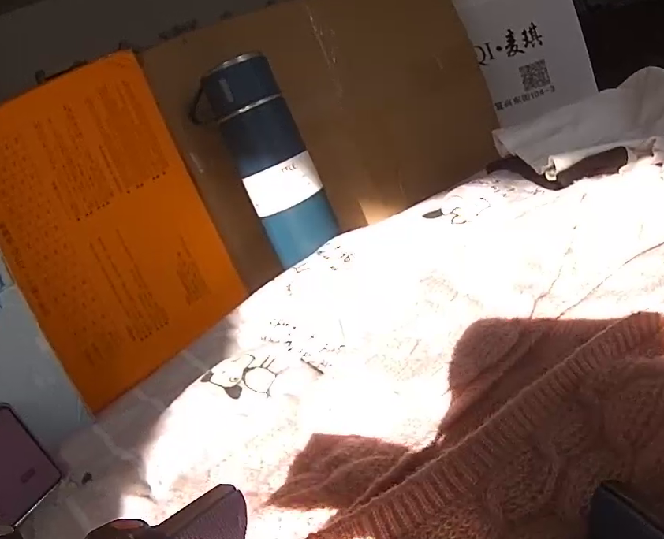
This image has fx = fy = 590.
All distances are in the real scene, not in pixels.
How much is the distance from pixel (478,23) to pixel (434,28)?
13.7 centimeters
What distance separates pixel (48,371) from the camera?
Roughly 42.1 centimeters.
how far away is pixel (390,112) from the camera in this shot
Roughly 67.1 centimeters.
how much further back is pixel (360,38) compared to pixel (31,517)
31.6 centimeters more distance.
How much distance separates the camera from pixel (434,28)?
Looks like 69.7 centimeters.
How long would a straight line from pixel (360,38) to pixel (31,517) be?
Just about 57.8 centimeters.
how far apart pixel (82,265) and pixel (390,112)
roughly 38.1 centimeters
